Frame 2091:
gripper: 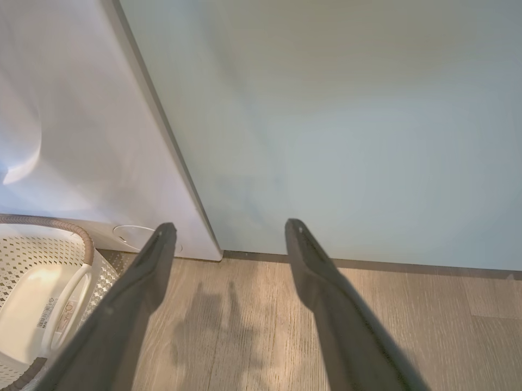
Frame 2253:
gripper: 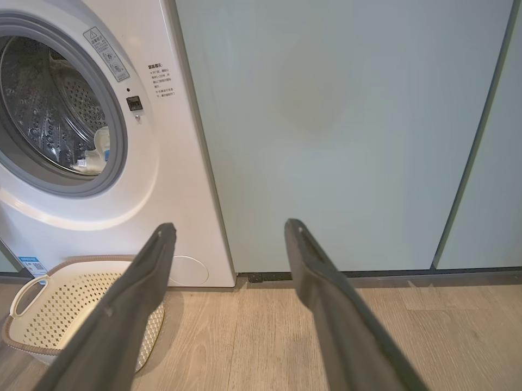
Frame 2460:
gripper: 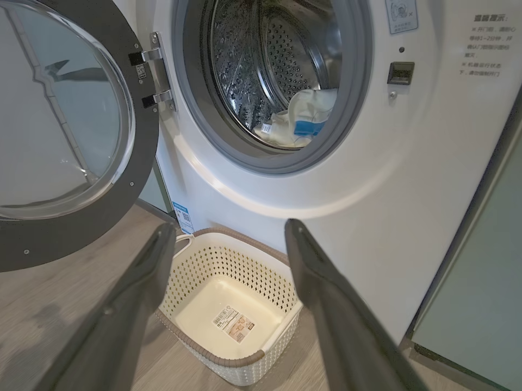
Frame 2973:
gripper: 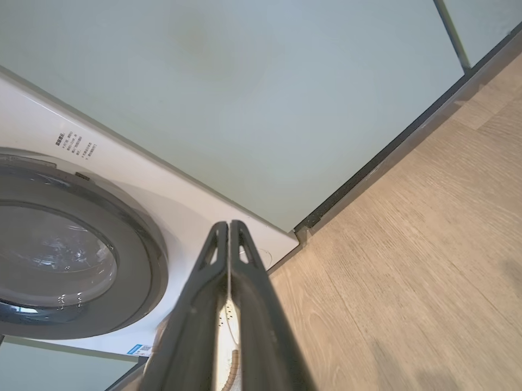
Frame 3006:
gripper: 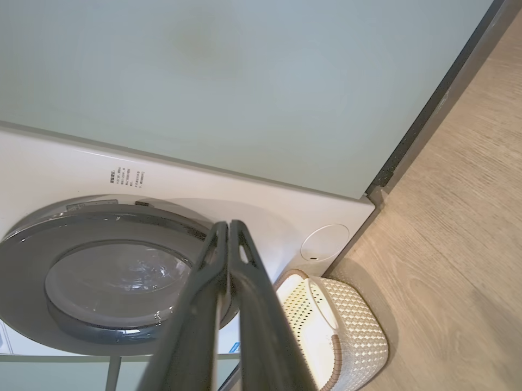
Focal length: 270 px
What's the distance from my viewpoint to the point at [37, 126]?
28.7 cm
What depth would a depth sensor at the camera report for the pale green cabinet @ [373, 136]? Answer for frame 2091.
19.4 cm
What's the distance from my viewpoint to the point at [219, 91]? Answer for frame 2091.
17.1 cm
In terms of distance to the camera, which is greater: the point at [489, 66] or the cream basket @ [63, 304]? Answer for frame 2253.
The cream basket @ [63, 304]
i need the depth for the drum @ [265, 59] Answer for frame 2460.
63.9 cm
